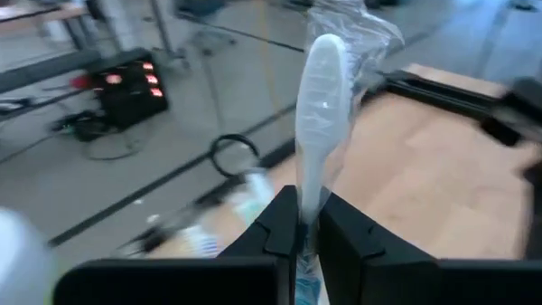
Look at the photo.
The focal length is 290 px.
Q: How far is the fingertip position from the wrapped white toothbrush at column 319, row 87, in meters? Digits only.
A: 0.044
